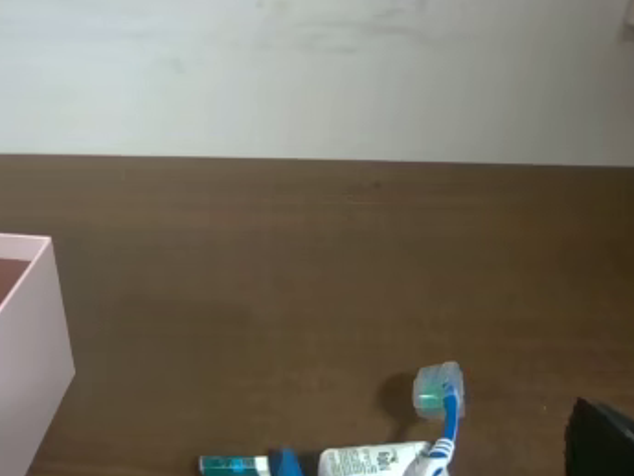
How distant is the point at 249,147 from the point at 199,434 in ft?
1.215

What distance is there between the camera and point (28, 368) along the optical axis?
0.277 m

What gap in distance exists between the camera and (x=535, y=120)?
2.076 feet

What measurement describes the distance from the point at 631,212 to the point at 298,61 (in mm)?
331

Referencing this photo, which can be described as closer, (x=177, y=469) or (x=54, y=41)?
(x=177, y=469)

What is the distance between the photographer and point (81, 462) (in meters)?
0.283

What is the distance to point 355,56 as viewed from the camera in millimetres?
582

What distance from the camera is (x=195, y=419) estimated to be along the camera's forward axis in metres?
0.315

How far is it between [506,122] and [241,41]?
0.279 meters

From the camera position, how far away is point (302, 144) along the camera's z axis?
62.4 cm

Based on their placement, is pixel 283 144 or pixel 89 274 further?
pixel 283 144

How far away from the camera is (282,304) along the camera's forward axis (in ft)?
1.349

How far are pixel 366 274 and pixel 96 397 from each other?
8.46 inches

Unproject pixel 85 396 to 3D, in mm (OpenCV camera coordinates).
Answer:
(-130, 89, 321)

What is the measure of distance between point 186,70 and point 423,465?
44.2 centimetres

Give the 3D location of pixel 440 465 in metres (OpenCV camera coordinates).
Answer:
(0.050, 0.095, 0.260)

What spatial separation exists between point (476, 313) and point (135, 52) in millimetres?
391

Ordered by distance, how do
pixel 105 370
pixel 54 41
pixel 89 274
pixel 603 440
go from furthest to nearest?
pixel 54 41 → pixel 89 274 → pixel 105 370 → pixel 603 440

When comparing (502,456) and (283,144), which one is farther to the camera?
(283,144)

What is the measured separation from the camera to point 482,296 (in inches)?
17.23

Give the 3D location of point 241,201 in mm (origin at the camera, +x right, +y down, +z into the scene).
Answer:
(-70, -34, 540)

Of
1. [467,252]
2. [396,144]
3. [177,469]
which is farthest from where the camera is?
[396,144]

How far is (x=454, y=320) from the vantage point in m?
0.411
